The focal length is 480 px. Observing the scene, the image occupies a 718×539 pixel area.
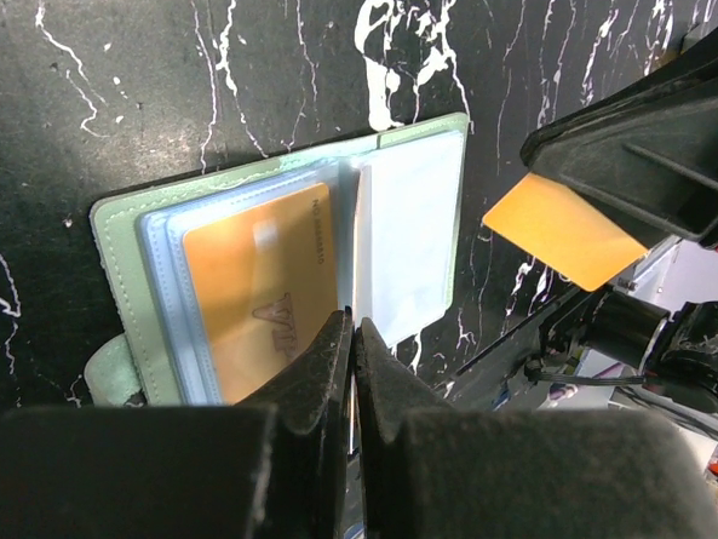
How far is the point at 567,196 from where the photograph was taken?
0.684 ft

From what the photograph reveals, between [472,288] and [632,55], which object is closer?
[472,288]

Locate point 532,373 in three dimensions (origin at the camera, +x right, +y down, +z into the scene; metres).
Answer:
(0.148, 0.089, 0.406)

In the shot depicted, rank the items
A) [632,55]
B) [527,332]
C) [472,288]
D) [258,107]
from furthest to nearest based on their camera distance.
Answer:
[527,332] → [632,55] → [472,288] → [258,107]

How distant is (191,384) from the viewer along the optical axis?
0.153 m

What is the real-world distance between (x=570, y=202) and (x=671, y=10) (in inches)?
9.88

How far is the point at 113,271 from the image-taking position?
129mm

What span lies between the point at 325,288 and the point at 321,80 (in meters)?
0.073

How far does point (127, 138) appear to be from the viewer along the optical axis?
122mm

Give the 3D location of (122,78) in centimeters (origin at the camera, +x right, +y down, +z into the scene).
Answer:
(-5.9, -4.8, 11.6)

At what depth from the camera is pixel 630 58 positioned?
32.6cm

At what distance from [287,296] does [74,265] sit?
6.6 cm

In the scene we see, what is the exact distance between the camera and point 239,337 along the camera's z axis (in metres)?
0.157

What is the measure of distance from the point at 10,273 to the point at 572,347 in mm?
426

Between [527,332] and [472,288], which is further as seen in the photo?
[527,332]

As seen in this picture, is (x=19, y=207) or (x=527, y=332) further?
(x=527, y=332)

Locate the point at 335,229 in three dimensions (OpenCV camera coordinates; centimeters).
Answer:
(-0.8, -1.5, 17.4)

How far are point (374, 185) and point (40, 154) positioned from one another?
0.107m

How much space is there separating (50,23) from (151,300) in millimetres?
73

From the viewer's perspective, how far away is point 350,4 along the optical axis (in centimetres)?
15.4

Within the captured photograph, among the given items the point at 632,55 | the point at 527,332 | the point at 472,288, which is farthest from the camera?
the point at 527,332

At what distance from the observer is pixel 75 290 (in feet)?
0.416

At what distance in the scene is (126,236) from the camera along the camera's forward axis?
12.8cm
